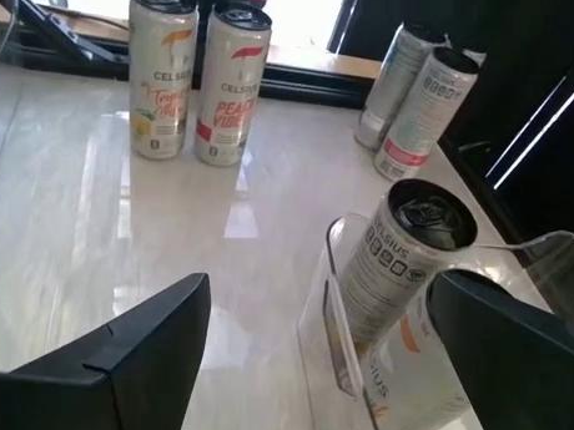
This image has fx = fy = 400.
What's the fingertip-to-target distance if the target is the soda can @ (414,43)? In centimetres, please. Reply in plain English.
From the end effector fingertips to the soda can @ (414,43) it is 42.0 centimeters.
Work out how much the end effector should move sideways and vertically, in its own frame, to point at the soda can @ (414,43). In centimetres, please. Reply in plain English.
To center the soda can @ (414,43) on the tool axis, the gripper moves 13.0 centimeters right and 8.4 centimeters up.
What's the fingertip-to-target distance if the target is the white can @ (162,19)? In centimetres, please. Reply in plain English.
From the end effector fingertips to the white can @ (162,19) it is 30.0 centimeters.
